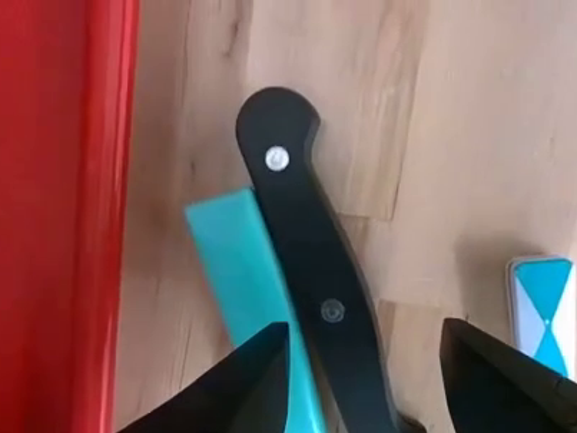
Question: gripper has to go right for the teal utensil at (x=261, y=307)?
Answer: no

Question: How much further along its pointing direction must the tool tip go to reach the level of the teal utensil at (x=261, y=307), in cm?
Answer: about 0.9 centimeters

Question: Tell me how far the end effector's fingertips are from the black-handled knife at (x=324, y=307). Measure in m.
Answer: about 0.013 meters

